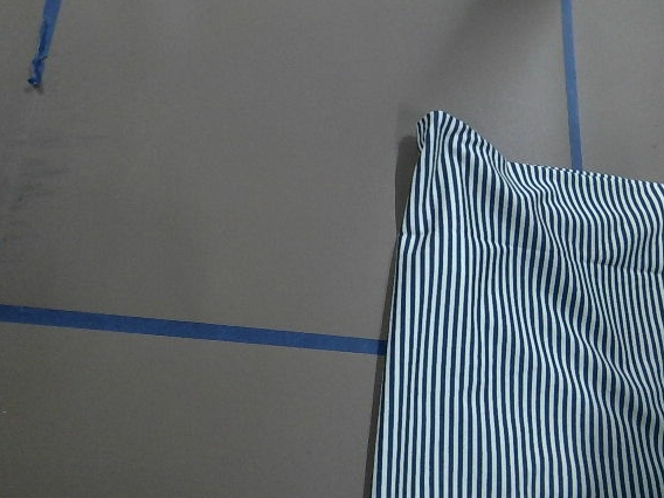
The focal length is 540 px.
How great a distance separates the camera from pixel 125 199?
353 millimetres

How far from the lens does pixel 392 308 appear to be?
1.189ft

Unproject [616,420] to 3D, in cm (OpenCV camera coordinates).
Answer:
(19.4, 11.7, 36.4)

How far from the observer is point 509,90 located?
0.434 m

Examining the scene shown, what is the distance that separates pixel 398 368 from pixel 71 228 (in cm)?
22.3

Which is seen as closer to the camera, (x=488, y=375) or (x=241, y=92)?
(x=488, y=375)

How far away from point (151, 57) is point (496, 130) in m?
0.259

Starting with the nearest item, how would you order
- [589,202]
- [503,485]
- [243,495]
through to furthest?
[243,495] → [503,485] → [589,202]

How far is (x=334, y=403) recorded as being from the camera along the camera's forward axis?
33.8 cm

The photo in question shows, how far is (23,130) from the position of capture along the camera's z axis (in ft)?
1.162

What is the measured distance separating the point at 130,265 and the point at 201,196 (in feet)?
0.208

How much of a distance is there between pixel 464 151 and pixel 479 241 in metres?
0.067

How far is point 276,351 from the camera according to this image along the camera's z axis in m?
0.342

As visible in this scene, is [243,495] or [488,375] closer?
[243,495]

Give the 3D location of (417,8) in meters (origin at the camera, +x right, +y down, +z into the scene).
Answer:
(0.069, -0.193, 0.440)

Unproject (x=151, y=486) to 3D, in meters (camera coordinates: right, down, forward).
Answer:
(-0.102, 0.135, 0.307)

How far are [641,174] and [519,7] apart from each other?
0.565ft

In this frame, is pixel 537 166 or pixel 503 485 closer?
pixel 503 485

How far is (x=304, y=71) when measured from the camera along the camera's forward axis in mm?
404

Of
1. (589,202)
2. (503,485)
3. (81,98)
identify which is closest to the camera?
(503,485)

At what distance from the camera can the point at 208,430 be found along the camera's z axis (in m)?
0.321

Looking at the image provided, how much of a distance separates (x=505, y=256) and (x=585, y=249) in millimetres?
65

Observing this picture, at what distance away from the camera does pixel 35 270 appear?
1.084ft
